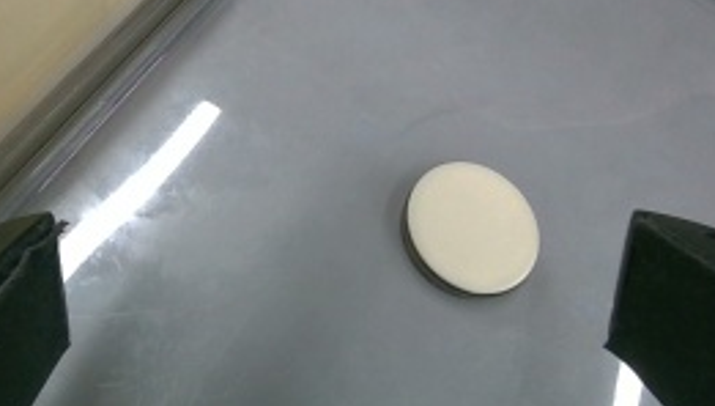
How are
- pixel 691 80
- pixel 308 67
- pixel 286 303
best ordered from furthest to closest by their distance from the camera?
pixel 691 80 > pixel 308 67 > pixel 286 303

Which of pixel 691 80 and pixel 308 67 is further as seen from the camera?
pixel 691 80

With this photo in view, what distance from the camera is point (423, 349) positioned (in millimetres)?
142

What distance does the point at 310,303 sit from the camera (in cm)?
13.7

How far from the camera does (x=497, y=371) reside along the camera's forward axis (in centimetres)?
14.5

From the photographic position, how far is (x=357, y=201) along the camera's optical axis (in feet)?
0.50

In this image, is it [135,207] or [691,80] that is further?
[691,80]

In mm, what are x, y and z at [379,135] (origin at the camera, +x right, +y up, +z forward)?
(5, 18, 162)

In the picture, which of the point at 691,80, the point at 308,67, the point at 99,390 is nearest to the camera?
the point at 99,390

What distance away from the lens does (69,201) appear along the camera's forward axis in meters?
0.13

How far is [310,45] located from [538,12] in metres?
0.08

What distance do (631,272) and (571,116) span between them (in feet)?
0.37

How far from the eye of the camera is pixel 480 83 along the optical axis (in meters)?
0.18

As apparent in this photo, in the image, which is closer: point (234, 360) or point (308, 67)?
point (234, 360)

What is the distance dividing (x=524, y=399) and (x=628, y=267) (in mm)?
73

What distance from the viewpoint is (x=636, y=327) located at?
80 mm

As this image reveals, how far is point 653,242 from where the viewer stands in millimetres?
79

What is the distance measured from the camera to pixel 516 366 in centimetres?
14.8

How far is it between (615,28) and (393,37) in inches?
3.18

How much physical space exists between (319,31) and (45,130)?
3.13 inches

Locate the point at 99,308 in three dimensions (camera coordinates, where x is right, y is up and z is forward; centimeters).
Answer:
(-5.5, -2.3, 12.1)

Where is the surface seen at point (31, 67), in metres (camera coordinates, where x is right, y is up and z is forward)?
(-0.073, 0.030, 0.124)

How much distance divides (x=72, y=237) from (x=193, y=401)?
0.04 meters
